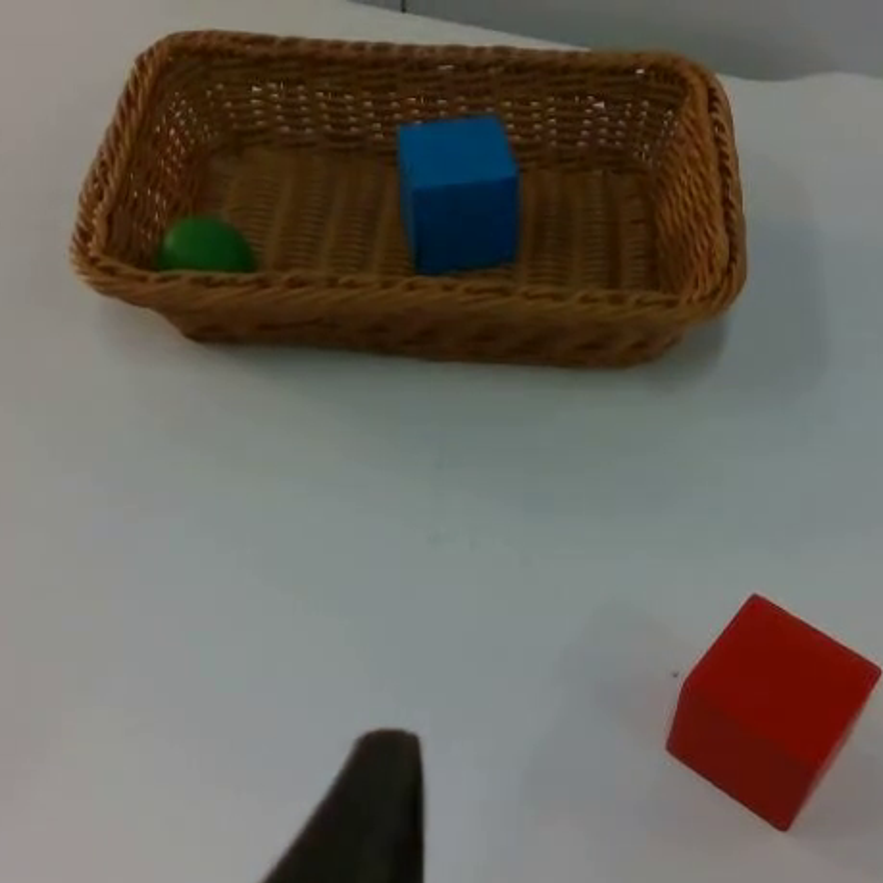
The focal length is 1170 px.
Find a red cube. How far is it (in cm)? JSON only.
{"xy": [772, 706], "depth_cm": 37.3}
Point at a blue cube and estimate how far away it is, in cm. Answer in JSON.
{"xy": [460, 193], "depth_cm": 52.7}
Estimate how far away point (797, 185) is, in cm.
63.3
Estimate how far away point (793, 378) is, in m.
0.540
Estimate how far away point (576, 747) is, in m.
0.422
